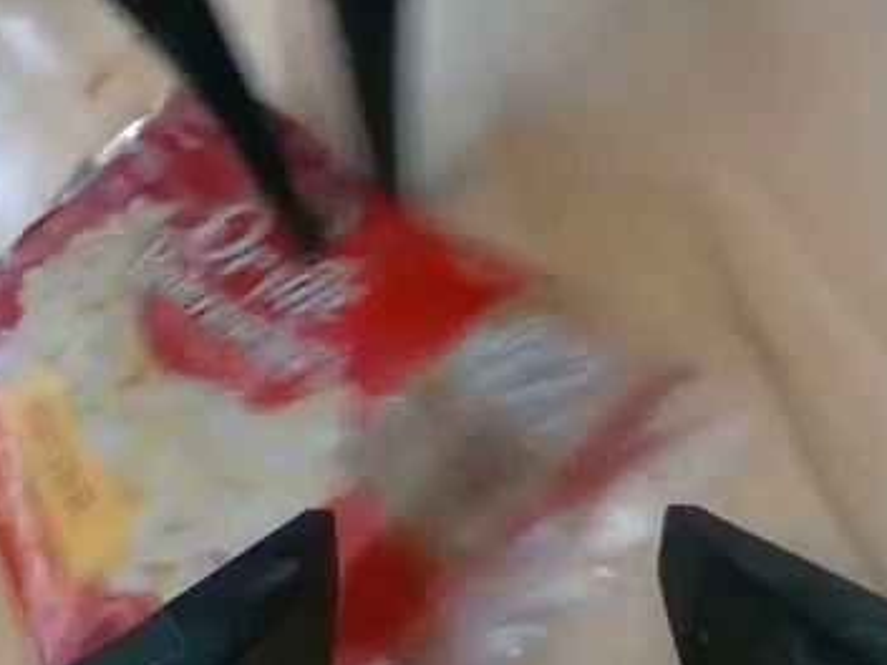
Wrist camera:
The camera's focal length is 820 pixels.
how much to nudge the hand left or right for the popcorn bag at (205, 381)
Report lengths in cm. left 5.5 centimetres
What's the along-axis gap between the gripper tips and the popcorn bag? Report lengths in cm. 5.8 centimetres
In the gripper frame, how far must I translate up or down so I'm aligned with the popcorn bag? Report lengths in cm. up 0.6 centimetres
